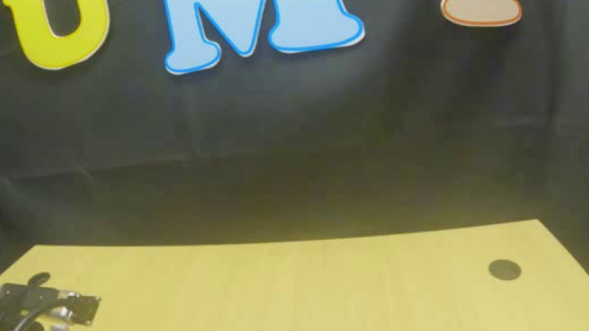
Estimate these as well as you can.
As seen in the photo, which lies farther from the camera: the point at column 184, row 298 or the point at column 76, row 164? -> The point at column 76, row 164
how much behind the point at column 247, row 322 is the point at column 108, row 80 -> Roughly 22.0cm
I need to know which is nearer the camera, the point at column 348, row 320 or the point at column 124, row 122. -> The point at column 348, row 320
